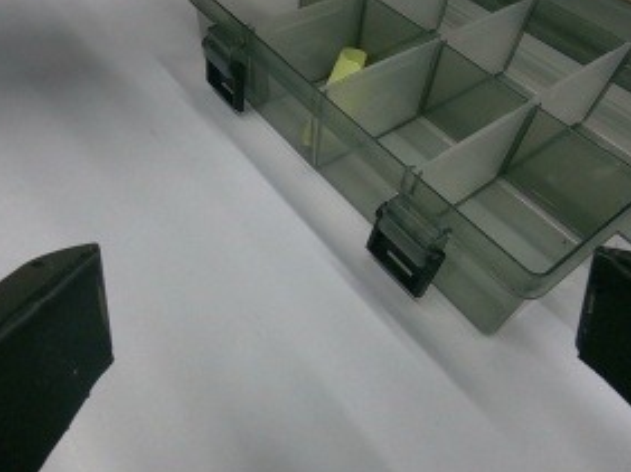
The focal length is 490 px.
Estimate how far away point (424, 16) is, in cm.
26.4
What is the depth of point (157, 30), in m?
0.27
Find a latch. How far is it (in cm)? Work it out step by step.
Pixel: (408, 238)
Endpoints: (376, 219), (437, 267)
Size in pixels = sqrt((437 - 376)**2 + (267 - 219)**2) = 78 px
Actual size ~ 2.6 cm
Distance = focal length * actual size / size in pixels = 490 * 2.6 / 78 = 16.3 cm
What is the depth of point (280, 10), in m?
0.26
